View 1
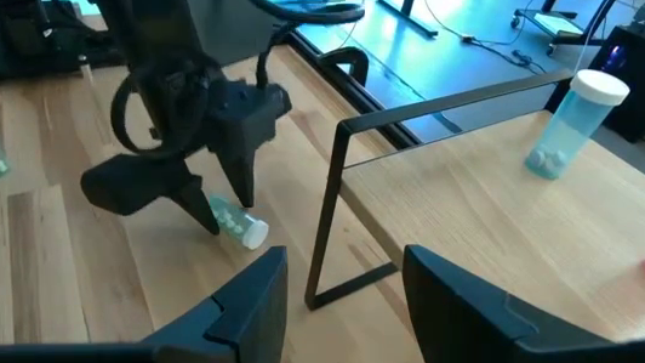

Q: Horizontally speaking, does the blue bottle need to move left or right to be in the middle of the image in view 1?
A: left
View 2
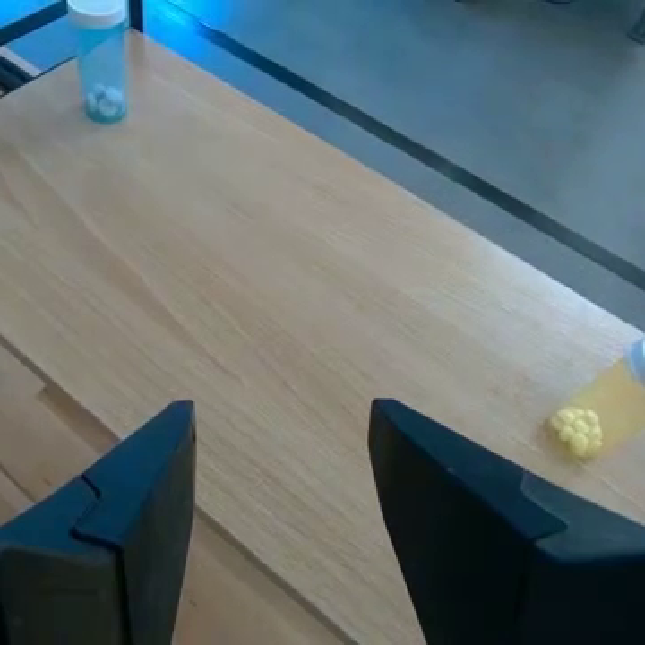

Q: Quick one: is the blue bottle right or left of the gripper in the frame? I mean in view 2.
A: left
